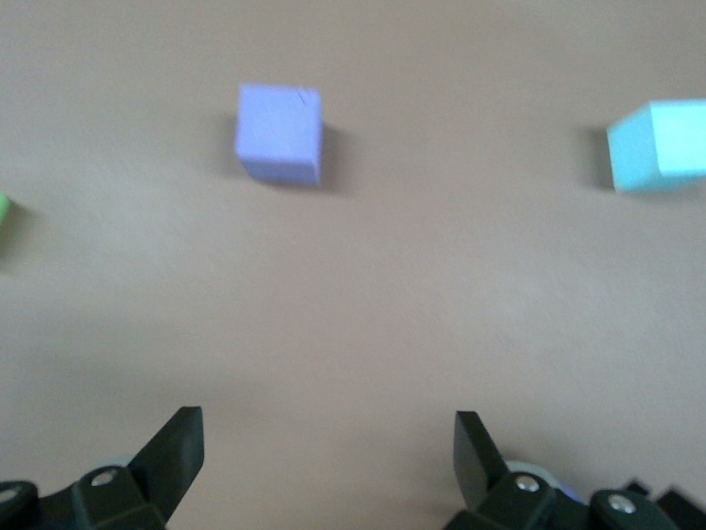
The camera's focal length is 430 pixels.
**Does the purple cube lie closer than 20 centimeters to the tips of the claw? (Y/N)**
N

